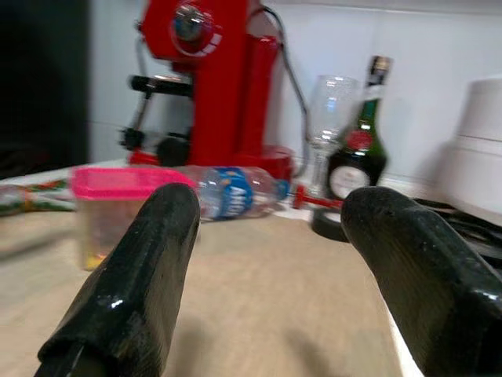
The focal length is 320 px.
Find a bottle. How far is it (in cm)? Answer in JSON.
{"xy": [230, 192], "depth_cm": 37.4}
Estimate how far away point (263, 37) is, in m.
0.47
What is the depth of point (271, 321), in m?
0.22
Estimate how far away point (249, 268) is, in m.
0.29
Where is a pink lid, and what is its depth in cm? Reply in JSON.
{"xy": [92, 184], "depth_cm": 23.8}
